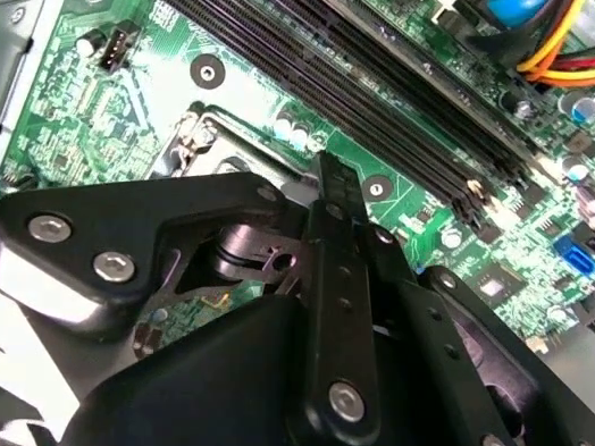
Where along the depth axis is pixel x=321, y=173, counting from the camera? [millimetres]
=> Roughly 147 mm.
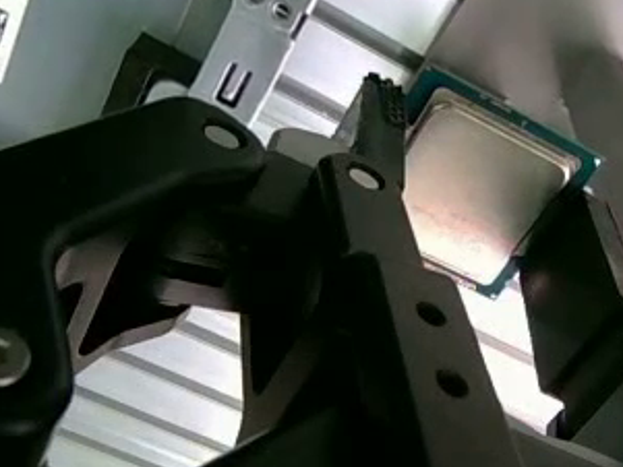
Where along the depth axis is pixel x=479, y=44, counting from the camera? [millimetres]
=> Roughly 355 mm.
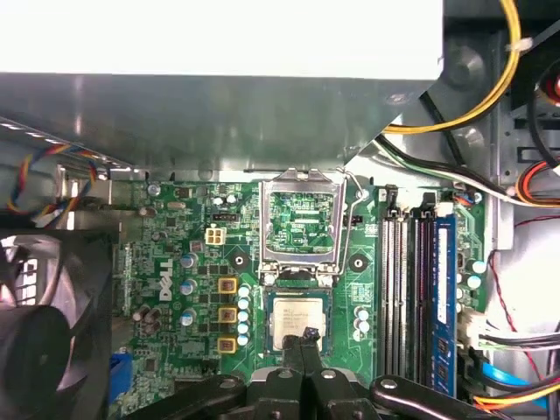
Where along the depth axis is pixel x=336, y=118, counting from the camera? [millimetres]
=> Roughly 112 mm.
